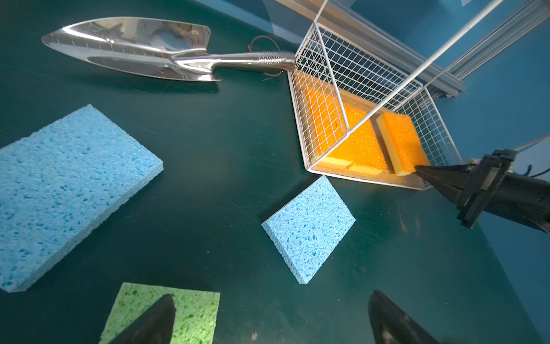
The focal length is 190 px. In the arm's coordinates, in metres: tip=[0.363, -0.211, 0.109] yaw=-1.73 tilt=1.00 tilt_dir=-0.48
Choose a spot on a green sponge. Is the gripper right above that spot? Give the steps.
Green sponge: pixel (190, 310)
Going straight down, the gripper lands at: (222, 295)
Error right in the picture ~ -0.027 m
Error up in the picture ~ -0.007 m
Picture right, in the arm's axes = (cos(yaw), sin(yaw)) = (cos(-1.73), sin(-1.73)) = (-0.159, -0.987)
Picture up, in the arm's axes = (-sin(yaw), cos(yaw)) = (0.987, -0.159)
Move = error right * picture right + error up * picture up = -0.027 * (-0.159, -0.987) + (-0.007) * (0.987, -0.159) = (-0.003, 0.028) m
Goal = tip + move = (0.363, -0.211) + (-0.003, 0.028) = (0.360, -0.183) m
Distance to move = sqrt((-0.003)**2 + 0.028**2) = 0.028 m
Lined up (within 0.02 m)? 0.028 >= 0.02, so no
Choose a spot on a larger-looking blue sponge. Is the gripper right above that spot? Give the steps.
Larger-looking blue sponge: pixel (59, 193)
Going straight down, the gripper lands at: (222, 295)
Error right in the picture ~ -0.126 m
Error up in the picture ~ 0.063 m
Picture right, in the arm's axes = (cos(yaw), sin(yaw)) = (cos(-1.73), sin(-1.73)) = (-0.159, -0.987)
Picture up, in the arm's axes = (-sin(yaw), cos(yaw)) = (0.987, -0.159)
Move = error right * picture right + error up * picture up = -0.126 * (-0.159, -0.987) + 0.063 * (0.987, -0.159) = (0.082, 0.114) m
Goal = tip + move = (0.363, -0.211) + (0.082, 0.114) = (0.445, -0.097) m
Distance to move = sqrt(0.082**2 + 0.114**2) = 0.140 m
Lined up (within 0.02 m)? 0.140 >= 0.02, so no
